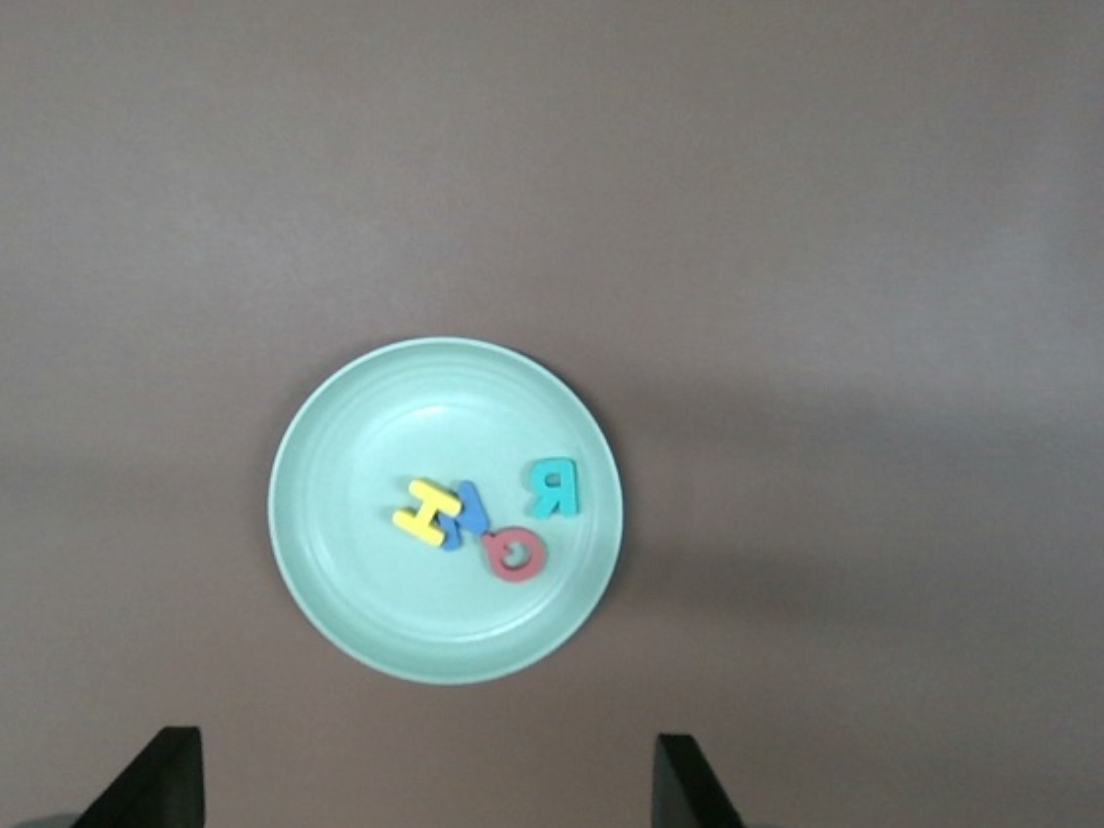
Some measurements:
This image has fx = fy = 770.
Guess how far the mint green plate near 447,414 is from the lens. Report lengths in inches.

17.2 inches

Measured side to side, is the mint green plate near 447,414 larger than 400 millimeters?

No

